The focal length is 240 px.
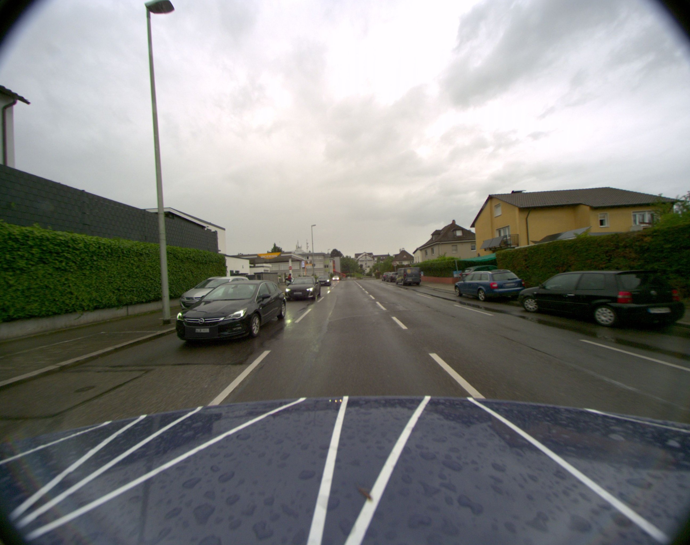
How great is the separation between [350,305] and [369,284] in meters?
19.6

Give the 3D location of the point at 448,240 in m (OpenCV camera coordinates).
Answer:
(17.52, -5.94, 41.60)

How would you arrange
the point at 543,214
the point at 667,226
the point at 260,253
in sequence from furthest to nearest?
the point at 260,253
the point at 543,214
the point at 667,226

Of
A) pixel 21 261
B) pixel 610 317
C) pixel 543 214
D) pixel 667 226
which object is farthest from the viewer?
pixel 543 214

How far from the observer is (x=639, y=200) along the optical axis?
21.9m

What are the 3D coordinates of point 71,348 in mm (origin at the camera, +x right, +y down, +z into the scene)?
(-6602, 1763, 5827)

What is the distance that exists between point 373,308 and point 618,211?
26302 millimetres

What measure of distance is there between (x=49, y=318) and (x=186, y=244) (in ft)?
25.1

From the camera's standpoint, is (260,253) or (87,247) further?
(260,253)

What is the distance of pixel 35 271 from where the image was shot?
22.0ft

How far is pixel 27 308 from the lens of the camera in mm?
6505

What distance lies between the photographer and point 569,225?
2315 cm

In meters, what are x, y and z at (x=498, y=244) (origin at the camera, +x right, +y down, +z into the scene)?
(15.34, -3.10, 24.34)

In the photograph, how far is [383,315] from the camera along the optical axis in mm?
9220

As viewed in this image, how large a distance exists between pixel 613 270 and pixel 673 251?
1.77 meters

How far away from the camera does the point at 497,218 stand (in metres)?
26.9

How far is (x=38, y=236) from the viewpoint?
679cm

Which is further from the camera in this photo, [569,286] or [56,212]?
[56,212]

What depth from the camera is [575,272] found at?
1062cm

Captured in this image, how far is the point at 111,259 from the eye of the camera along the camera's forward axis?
887cm

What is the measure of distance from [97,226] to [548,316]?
1645cm

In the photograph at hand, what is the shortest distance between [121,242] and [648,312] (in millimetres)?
16713
